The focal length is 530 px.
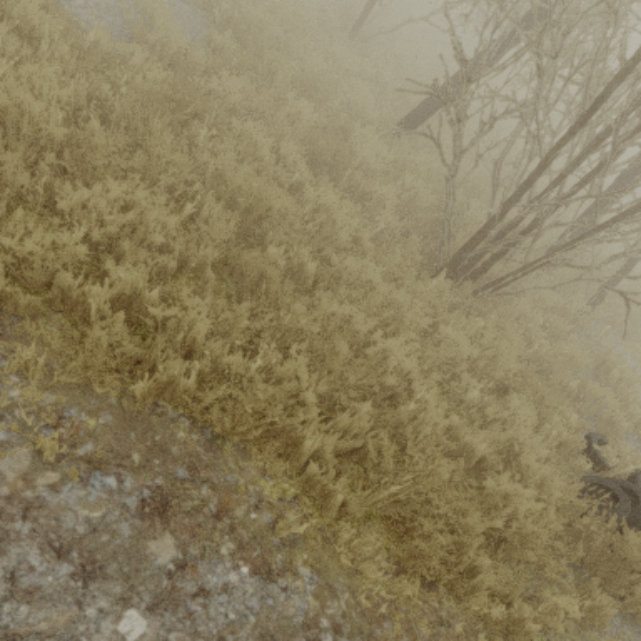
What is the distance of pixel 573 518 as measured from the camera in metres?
5.05

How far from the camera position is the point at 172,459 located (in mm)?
3417

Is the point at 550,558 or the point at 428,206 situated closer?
the point at 550,558

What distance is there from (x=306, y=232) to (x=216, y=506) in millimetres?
3484

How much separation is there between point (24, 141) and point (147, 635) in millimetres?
3712

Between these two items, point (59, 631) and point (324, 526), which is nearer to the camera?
point (59, 631)

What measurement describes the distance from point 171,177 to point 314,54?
5923mm

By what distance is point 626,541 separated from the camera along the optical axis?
469 cm

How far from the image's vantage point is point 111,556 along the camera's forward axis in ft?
9.10

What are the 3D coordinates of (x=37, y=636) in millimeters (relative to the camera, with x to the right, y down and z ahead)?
(-1361, 1521, 2329)

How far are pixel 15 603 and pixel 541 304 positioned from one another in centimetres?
820

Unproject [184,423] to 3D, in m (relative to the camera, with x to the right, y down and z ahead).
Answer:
(-0.96, 0.74, 3.67)

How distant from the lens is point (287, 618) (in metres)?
3.09

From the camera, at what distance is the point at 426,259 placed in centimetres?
736

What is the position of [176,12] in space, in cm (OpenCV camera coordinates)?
(-212, -437, 861)

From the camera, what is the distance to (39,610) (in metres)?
2.41

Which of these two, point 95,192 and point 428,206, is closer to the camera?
point 95,192

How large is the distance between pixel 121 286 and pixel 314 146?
408 centimetres

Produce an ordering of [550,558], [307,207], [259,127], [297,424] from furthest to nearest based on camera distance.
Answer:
[259,127] → [307,207] → [550,558] → [297,424]

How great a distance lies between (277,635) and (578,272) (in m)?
8.76

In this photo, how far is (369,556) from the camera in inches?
149

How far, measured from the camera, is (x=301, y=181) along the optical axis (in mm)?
6810

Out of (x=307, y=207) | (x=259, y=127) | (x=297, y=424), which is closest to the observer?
(x=297, y=424)
